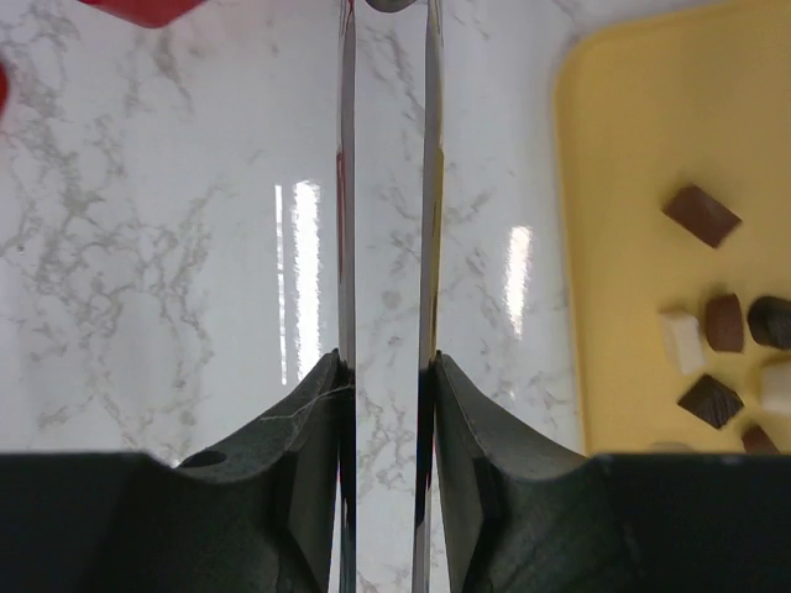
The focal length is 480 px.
### What distance separates the yellow tray from the camera? Report lengths in cm. Roughly is fine.
around 27 cm

### Please, the length of the chocolate at [693, 209]? Report lengths in cm. Roughly is fine.
around 4 cm

